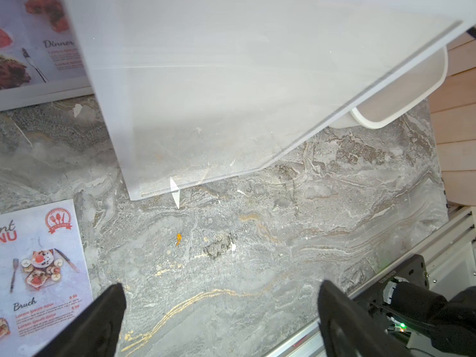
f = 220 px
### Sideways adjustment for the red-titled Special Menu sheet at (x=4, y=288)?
7.5 inches left.

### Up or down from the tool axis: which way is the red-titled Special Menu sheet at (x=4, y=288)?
Down.

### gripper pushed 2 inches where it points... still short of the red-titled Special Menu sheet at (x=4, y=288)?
Yep.

